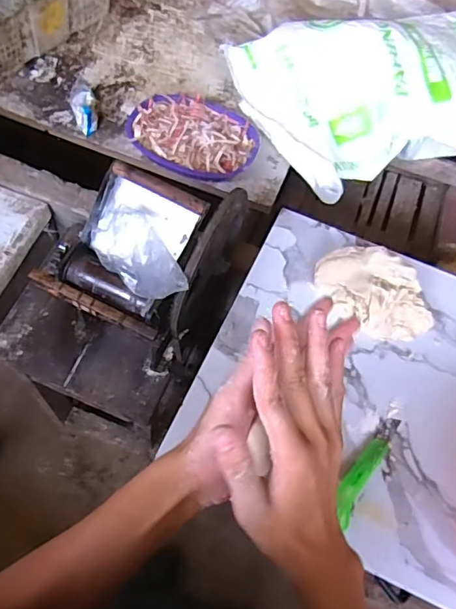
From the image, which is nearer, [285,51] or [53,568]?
[53,568]

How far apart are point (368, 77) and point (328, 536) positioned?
111.1cm

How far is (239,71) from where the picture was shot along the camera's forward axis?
1215 mm

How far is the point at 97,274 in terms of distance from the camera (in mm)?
790

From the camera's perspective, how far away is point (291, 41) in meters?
1.223

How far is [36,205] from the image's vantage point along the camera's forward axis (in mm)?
1143

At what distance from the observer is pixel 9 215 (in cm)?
111.4

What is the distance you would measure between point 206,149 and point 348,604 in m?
0.961

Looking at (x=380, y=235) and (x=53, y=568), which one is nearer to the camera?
(x=53, y=568)

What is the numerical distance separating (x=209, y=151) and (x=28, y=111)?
494 millimetres

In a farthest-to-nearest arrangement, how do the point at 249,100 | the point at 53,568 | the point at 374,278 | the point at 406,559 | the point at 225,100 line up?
the point at 225,100
the point at 249,100
the point at 374,278
the point at 406,559
the point at 53,568

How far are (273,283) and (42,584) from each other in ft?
1.923

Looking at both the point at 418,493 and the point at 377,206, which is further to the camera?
the point at 377,206

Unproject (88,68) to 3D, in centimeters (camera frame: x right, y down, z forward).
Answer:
(-37.2, -62.5, 132.5)

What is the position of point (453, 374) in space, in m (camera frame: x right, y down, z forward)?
(0.346, 0.109, 0.808)

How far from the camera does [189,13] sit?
4.789 feet

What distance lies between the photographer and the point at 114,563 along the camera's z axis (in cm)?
35.9

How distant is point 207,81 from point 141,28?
26.6 centimetres

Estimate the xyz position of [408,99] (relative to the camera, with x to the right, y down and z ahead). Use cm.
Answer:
(40.0, -45.7, 116.6)

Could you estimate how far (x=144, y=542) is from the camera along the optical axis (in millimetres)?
360

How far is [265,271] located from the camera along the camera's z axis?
0.856 metres

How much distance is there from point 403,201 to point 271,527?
132.8 centimetres

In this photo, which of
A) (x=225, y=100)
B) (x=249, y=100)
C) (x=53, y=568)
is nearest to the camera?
(x=53, y=568)
